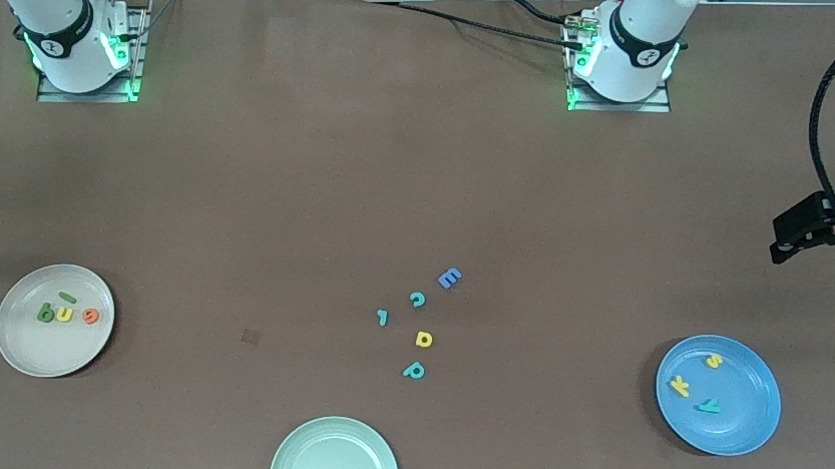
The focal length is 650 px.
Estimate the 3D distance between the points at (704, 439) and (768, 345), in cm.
21.2
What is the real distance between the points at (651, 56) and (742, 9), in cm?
36.5
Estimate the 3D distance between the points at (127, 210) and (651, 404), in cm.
96.5
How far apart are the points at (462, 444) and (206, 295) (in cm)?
50.2
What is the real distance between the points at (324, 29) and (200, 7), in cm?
26.1
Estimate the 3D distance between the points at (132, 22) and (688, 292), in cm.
118.1
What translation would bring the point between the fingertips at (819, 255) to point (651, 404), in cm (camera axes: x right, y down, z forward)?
1.7, 20.2, 40.4
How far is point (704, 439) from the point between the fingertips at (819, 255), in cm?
46.6
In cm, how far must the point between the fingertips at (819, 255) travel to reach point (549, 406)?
47.6
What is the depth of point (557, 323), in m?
1.12
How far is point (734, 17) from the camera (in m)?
1.34
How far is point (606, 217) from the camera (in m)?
1.18
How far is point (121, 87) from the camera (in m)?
1.28
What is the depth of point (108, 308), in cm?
111.4
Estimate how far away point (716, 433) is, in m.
1.05
